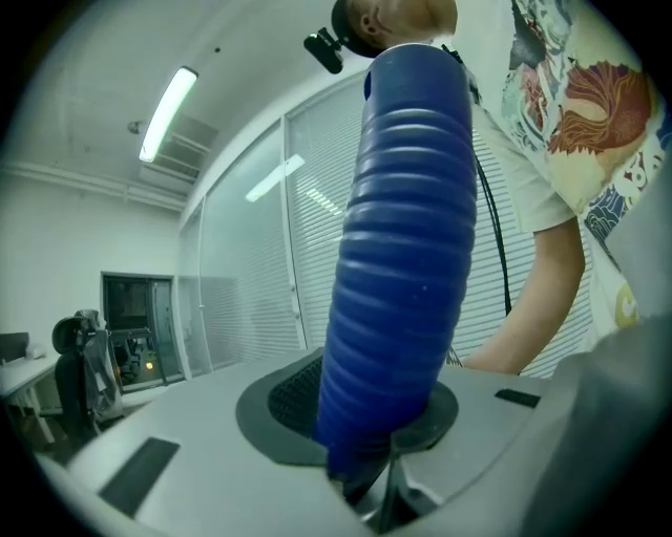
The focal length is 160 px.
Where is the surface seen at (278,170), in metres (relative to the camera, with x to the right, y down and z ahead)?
(-0.368, -0.582, 0.811)

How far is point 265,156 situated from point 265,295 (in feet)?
3.076

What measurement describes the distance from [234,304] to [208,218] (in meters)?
1.034

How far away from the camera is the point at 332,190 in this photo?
0.646 meters

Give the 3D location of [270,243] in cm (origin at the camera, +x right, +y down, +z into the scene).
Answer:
(-37.1, -13.2, 78.3)

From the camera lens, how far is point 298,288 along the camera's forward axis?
68.3 cm

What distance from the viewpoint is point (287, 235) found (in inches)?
28.30

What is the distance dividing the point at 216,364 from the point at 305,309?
1.268m

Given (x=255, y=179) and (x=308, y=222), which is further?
(x=255, y=179)

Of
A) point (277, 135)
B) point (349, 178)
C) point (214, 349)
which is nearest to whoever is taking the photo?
point (349, 178)

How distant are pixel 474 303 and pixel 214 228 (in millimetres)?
1784

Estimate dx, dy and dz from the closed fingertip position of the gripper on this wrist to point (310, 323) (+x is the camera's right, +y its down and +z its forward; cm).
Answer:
(-14.1, 18.1, 54.1)

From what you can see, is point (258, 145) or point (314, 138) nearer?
point (314, 138)

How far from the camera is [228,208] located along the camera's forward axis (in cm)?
107.0

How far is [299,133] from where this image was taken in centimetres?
78.3

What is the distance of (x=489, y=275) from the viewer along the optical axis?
383mm

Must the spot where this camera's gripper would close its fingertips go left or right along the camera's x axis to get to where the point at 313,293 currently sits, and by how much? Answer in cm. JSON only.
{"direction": "left", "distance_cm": 12.5}

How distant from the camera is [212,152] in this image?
1.596 meters

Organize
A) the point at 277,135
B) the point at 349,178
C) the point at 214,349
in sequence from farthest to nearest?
1. the point at 214,349
2. the point at 277,135
3. the point at 349,178

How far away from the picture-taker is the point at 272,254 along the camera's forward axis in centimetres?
77.0

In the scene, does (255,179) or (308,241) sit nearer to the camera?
(308,241)

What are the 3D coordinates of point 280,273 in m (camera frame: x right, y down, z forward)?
(-0.290, 0.021, 0.733)

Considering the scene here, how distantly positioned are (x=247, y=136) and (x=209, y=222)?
0.899 m

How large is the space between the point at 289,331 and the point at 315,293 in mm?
239

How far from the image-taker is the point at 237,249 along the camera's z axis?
3.080 feet

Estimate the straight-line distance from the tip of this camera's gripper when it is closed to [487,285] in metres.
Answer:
0.519

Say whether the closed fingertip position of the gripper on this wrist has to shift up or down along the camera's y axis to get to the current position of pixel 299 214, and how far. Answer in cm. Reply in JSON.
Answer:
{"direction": "up", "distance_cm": 31.2}
